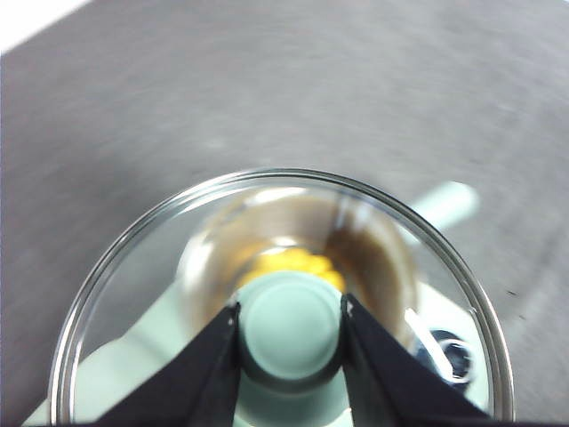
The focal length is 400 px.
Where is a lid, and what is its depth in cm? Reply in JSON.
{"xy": [226, 236], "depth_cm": 17.8}
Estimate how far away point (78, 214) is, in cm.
41.2
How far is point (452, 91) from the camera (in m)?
0.535
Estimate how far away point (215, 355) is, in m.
0.089
